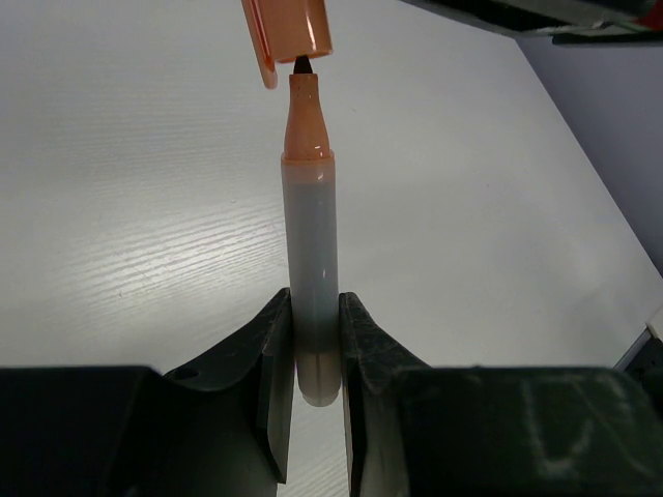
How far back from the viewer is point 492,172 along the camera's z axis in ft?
1.53

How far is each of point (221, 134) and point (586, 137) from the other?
0.63 metres

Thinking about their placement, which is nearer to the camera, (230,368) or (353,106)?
(230,368)

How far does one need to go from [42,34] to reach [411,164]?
11.96 inches

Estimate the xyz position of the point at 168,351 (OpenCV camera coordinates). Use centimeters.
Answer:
(-9.4, 5.5, 22.8)

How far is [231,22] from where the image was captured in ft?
1.15

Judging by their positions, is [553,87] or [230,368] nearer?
[230,368]

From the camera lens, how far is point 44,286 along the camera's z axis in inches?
8.29

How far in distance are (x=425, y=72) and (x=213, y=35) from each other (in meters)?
0.25

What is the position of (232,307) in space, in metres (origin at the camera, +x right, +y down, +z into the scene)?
(-0.064, 0.033, 0.256)

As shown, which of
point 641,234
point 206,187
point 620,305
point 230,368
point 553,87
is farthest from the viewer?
point 553,87

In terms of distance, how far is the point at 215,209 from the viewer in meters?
0.28

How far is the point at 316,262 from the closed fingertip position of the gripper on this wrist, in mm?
42

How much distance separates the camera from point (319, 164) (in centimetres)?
10.1

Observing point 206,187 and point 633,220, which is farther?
point 633,220

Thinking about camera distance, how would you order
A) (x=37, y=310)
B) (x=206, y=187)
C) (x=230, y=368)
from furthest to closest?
1. (x=206, y=187)
2. (x=37, y=310)
3. (x=230, y=368)

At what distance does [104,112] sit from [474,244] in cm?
33.0

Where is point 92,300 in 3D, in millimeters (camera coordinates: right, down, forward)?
(-132, 25, 219)

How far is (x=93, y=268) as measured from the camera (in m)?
0.23

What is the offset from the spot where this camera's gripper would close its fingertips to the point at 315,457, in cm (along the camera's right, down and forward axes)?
(-0.6, 10.7, 9.6)

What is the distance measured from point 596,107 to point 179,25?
2.097 ft

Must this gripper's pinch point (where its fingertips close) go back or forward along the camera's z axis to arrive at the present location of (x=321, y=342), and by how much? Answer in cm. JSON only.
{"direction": "back", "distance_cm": 3.1}

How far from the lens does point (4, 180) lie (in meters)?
0.22

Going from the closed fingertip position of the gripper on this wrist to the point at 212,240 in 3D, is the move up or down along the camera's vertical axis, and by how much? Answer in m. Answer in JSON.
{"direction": "up", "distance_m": 0.025}

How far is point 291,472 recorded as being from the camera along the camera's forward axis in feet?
0.27

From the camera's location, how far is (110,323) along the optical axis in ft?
0.72
